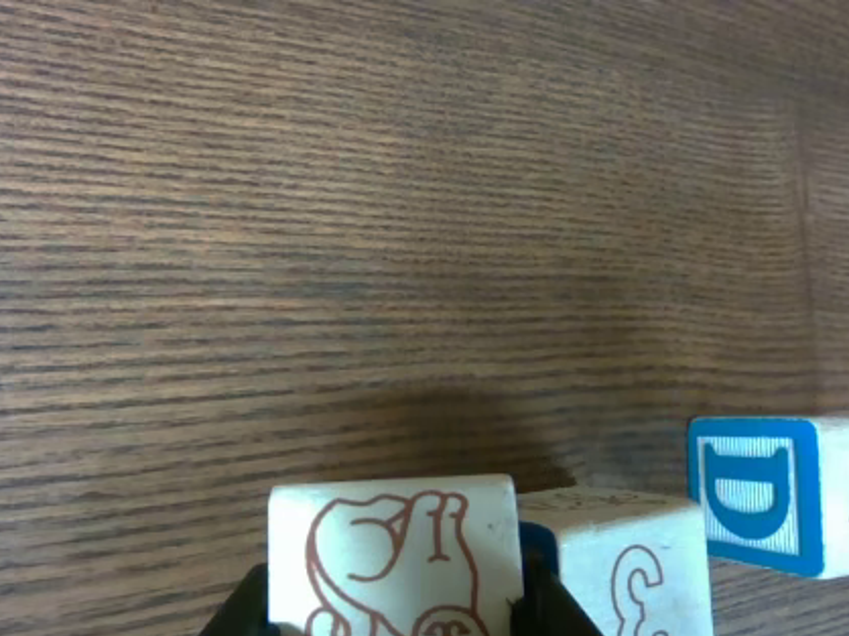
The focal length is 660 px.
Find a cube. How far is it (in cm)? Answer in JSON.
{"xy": [799, 480], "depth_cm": 12.3}
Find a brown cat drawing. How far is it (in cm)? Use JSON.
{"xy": [388, 557], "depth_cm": 8.0}
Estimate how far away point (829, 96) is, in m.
0.180
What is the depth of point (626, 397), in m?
0.141
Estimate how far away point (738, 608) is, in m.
0.151
